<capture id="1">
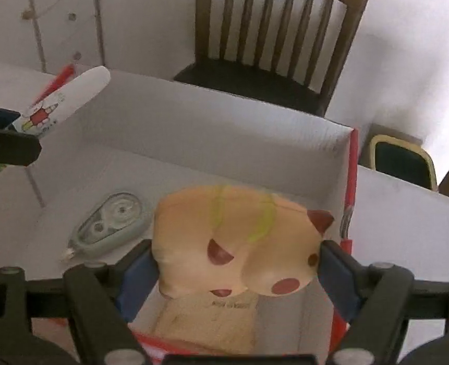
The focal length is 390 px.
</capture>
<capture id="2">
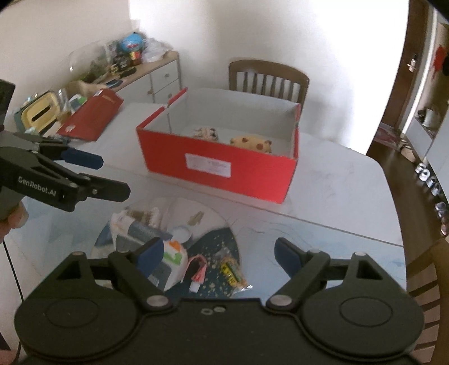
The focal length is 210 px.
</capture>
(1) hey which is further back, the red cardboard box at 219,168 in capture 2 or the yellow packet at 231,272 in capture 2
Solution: The red cardboard box
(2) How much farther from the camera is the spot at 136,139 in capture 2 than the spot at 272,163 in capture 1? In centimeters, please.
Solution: 13.3 cm
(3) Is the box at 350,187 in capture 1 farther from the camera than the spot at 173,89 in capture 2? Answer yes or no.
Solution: No
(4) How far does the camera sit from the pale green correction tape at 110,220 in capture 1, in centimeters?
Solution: 34.8 cm
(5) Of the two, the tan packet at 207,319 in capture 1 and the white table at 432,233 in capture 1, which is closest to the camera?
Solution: The tan packet
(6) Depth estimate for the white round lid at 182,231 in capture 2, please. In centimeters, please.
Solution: 32.0 cm
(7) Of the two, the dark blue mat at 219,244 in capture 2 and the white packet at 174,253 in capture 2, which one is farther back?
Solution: The dark blue mat
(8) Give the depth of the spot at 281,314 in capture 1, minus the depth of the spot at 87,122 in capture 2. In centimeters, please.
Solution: -20.5 cm
